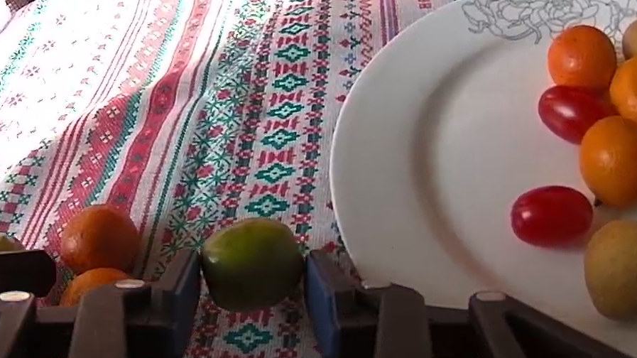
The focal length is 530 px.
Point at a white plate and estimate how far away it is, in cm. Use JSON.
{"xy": [439, 135], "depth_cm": 19.3}
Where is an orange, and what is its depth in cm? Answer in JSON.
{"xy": [620, 167], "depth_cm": 13.2}
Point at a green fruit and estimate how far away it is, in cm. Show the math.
Pixel: (253, 260)
Edges: (235, 223), (269, 306)
Size in the image = √((269 - 235)² + (306 - 223)²) = 90 px
Real size ≈ 2.5 cm
Depth = focal length · real size / size in the image = 530 · 2.5 / 90 = 14.7 cm
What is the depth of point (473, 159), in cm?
18.1
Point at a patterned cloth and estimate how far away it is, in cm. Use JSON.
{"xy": [178, 90], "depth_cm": 27.0}
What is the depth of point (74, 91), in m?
0.31
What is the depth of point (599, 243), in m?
0.12
